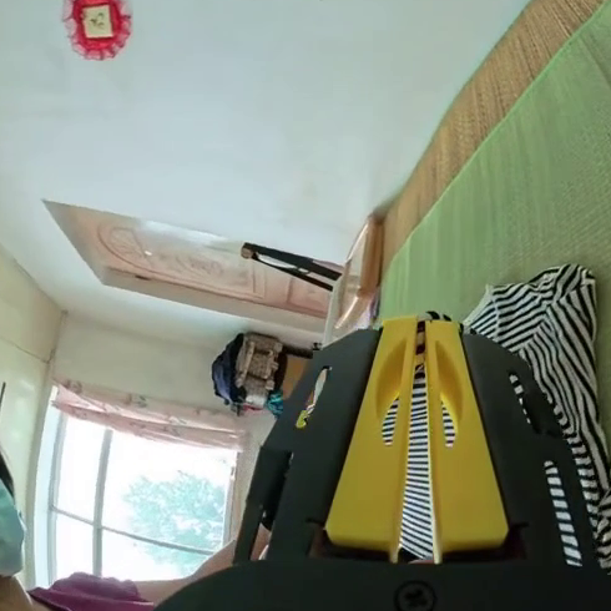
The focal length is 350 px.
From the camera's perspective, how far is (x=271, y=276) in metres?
2.603

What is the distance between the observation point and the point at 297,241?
1.944 m

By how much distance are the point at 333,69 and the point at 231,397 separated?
2.855 metres

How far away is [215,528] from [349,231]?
387.3cm

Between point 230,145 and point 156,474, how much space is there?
3.888m

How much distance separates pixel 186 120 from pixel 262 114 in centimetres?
34.5

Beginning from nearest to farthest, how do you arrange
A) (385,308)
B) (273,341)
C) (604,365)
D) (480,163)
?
(604,365) < (480,163) < (385,308) < (273,341)

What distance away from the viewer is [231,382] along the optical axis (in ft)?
10.520

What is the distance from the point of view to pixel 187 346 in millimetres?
4092

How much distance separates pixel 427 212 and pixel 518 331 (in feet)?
2.210

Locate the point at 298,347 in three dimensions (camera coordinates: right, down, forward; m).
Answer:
(-0.076, 0.426, 3.628)

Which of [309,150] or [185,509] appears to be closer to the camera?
[309,150]

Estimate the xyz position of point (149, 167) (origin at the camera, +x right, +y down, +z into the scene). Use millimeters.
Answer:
(-812, -671, 1653)

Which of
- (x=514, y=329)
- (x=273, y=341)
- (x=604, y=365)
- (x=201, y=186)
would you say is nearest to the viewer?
(x=604, y=365)

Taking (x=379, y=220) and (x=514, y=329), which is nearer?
(x=514, y=329)

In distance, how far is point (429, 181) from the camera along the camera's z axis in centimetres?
105.0

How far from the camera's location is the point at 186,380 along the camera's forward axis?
157.59 inches

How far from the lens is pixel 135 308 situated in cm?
351.2

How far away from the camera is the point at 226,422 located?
3.871 m

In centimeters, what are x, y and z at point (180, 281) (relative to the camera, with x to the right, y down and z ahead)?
(-110.1, -21.4, 304.8)

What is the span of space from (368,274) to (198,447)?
3338mm

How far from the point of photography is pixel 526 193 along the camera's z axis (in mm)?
502

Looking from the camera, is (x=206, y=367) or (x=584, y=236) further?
(x=206, y=367)
